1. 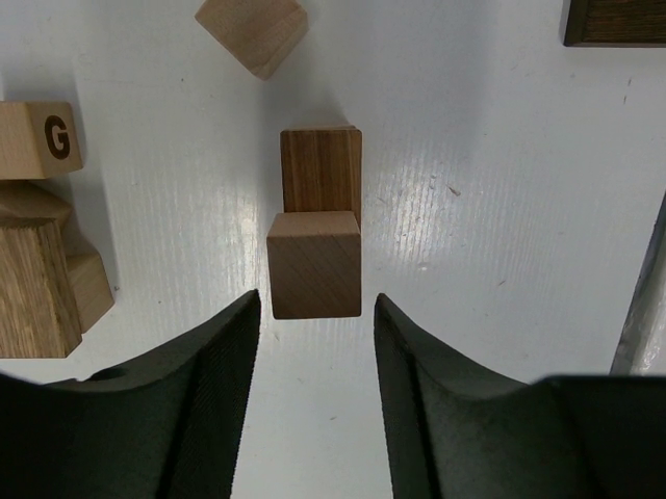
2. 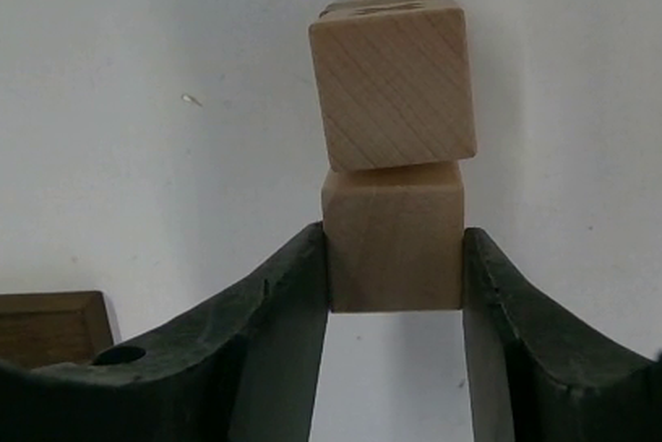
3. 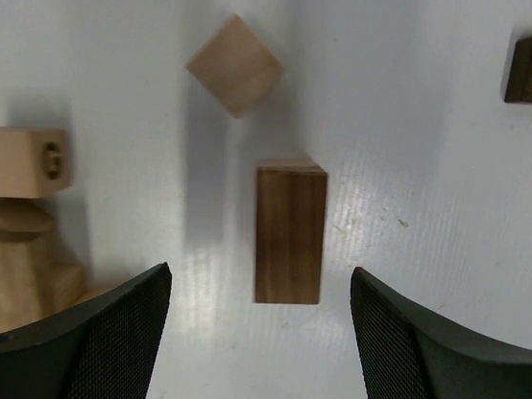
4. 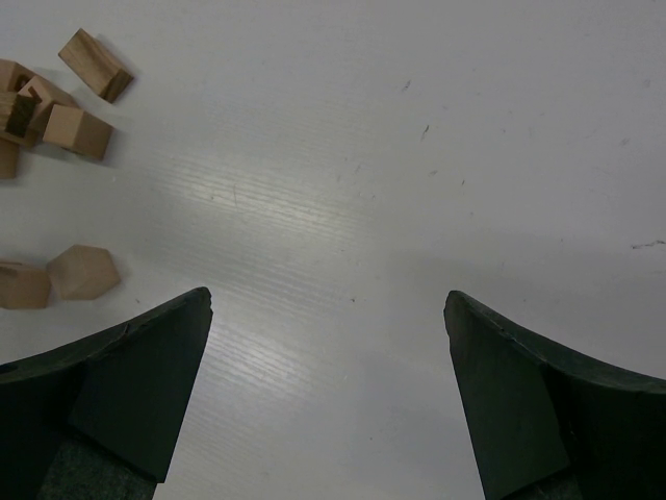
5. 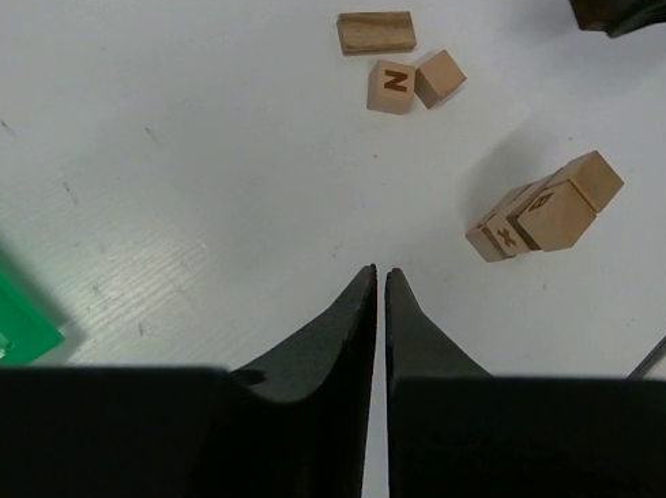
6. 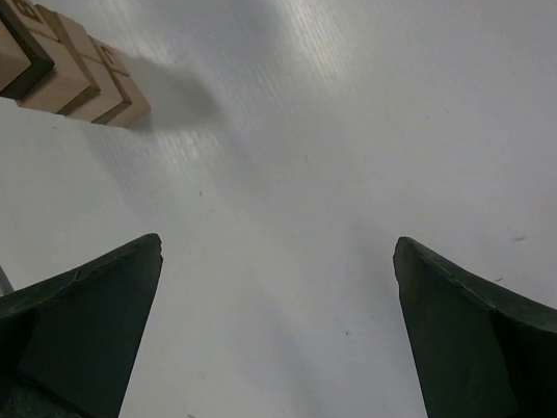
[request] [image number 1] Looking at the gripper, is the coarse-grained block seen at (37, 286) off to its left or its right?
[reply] I'd say left.
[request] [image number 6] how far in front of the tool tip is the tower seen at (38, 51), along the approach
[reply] Roughly 10.6 cm ahead of the tips.
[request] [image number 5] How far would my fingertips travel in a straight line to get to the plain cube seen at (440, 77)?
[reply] I estimate 29.6 cm.
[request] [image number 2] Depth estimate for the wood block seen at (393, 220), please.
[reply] About 13.2 cm from the camera.
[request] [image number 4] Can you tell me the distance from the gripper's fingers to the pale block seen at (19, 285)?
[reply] Close to 27.4 cm.
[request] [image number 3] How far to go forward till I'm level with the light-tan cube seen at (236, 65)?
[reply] 6.9 cm in the pointing direction.
